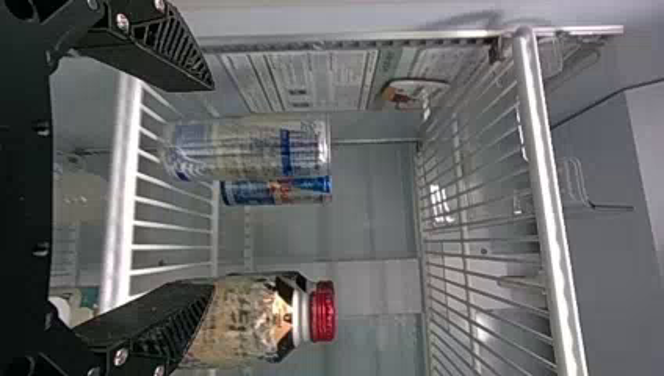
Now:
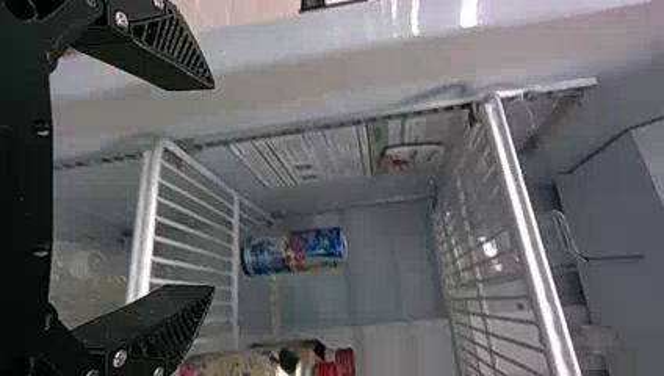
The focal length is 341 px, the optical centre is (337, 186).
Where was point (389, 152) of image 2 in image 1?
[393, 85]
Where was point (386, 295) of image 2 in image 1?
[360, 234]
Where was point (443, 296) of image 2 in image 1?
[416, 238]
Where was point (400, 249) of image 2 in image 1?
[378, 191]
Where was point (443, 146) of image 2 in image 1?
[449, 85]
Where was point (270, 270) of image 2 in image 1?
[252, 200]
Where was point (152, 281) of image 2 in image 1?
[136, 198]
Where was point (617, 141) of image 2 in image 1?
[608, 101]
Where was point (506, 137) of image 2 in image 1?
[536, 75]
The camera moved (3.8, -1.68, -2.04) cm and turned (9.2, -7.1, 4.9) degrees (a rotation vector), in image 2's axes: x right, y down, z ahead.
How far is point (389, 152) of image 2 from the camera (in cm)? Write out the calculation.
In image 1: (393, 85)
Lens distortion: small
Without the rotation = (393, 85) rotated by (-9.2, 7.1, -4.9) degrees = (428, 134)
Shift in x = 428 - 389 = 39 px
Pixels from centre = 428 - 337 = 91 px
Depth = (focal length * move right - pixels from centre * move ahead) / shift = (341 * 3.8 - 91 * (-2.04)) / 39 = (1295.8 - (-185.64)) / 39 = 1481.44 / 39 = 38.0 cm
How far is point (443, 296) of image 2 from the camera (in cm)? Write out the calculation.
In image 1: (416, 238)
Lens distortion: small
Without the rotation = (416, 238) rotated by (-9.2, 7.1, -4.9) degrees = (473, 290)
Shift in x = 473 - 443 = 30 px
Pixels from centre = 473 - 337 = 136 px
Depth = (focal length * move right - pixels from centre * move ahead) / shift = (341 * 3.8 - 136 * (-2.04)) / 30 = (1295.8 - (-277.44)) / 30 = 1573.24 / 30 = 52.4 cm
